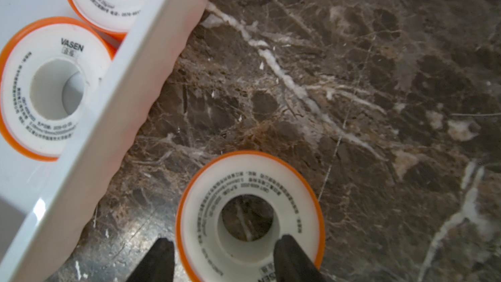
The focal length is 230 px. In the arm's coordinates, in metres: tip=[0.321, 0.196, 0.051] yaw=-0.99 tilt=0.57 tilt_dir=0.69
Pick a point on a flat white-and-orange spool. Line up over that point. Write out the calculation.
Flat white-and-orange spool: pixel (252, 188)
Where the gripper would land: (230, 217)
Error right in the image: about 0.012 m
Error up in the image: about 0.021 m
Image right, in the arm's axes = (cos(yaw), sin(yaw)) = (cos(-0.99), sin(-0.99)) = (0.549, -0.836)
Image up, in the arm's axes = (-sin(yaw), cos(yaw)) = (0.836, 0.549)
Move = error right * image right + error up * image up = 0.012 * (0.549, -0.836) + 0.021 * (0.836, 0.549) = (0.024, 0.001) m
Goal = tip + move = (0.321, 0.196) + (0.024, 0.001) = (0.345, 0.197) m
Length of the move = sqrt(0.024^2 + 0.001^2) = 0.024 m
Already lined up (within 0.02 m)? 0.024 >= 0.02, so no
